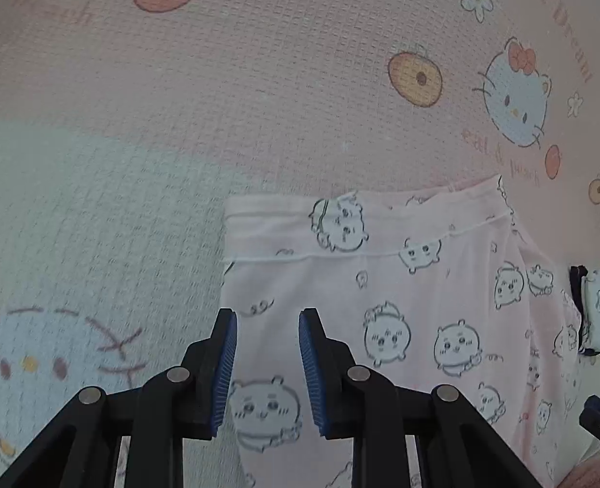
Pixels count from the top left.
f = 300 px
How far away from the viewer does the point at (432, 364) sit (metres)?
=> Roughly 0.219m.
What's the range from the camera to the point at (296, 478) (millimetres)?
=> It's 156mm away.
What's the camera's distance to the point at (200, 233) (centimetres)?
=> The depth is 19.6cm.
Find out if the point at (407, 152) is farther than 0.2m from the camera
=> Yes.
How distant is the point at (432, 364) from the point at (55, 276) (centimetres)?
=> Estimated: 29.7cm.
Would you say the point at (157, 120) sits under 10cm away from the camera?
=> No.
